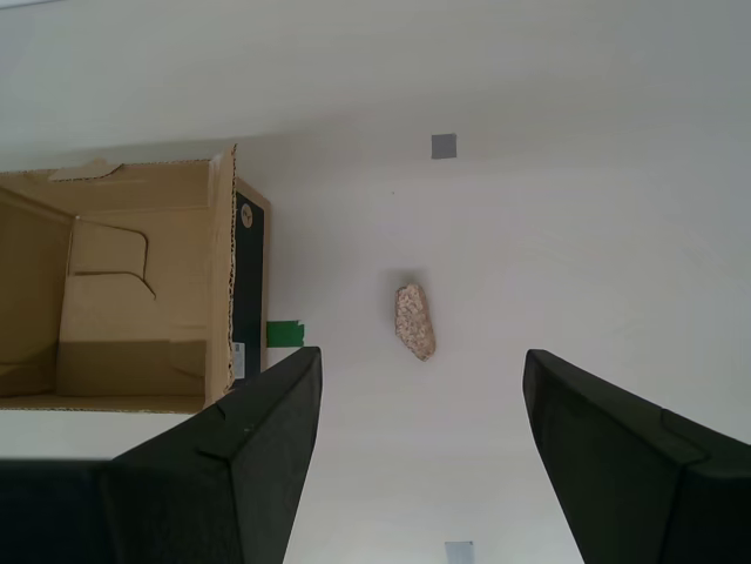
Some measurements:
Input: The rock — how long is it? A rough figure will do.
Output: 7 centimetres.
